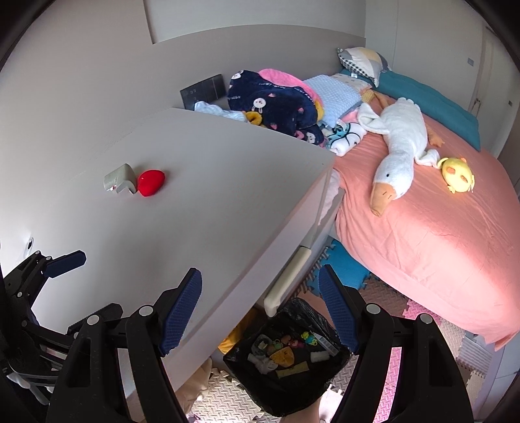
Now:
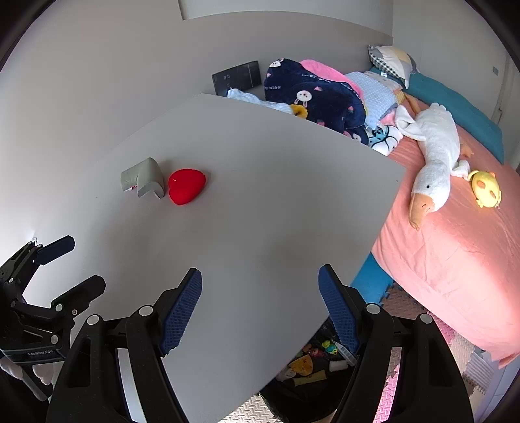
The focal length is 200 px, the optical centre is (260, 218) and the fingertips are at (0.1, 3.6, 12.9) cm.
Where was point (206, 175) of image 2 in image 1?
[165, 173]
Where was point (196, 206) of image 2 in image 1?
[161, 199]
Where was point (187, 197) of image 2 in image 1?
[151, 190]
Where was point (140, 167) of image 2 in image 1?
[119, 171]
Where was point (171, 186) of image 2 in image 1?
[140, 183]
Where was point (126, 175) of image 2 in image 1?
[108, 178]
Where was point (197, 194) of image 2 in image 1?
[159, 188]
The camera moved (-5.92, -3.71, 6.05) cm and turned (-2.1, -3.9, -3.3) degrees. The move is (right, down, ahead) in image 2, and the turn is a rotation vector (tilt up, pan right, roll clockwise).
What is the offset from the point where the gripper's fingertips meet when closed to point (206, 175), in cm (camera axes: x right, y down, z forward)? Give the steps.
Same point in image 1: (165, 173)
Lens distortion: too large to triangulate
Estimated depth ≈ 24.5 cm
Right of the camera ≈ -6.9 cm
Down from the camera ≈ -5.5 cm
From the fingertips = (right, down, depth) - fingertips = (-6.9, -5.5, 24.5) - (0.1, 3.6, 12.9) = (-7.0, -9.1, 11.6) cm
Between the fingers? no
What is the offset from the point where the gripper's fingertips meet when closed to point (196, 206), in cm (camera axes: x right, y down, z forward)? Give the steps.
Same point in image 1: (161, 199)
Lens distortion: too large to triangulate
Estimated depth ≈ 21.9 cm
Right of the camera ≈ -7.2 cm
Down from the camera ≈ -1.4 cm
From the fingertips = (right, down, depth) - fingertips = (-7.2, -1.4, 21.9) - (0.1, 3.6, 12.9) = (-7.3, -5.0, 9.0) cm
Between the fingers? no
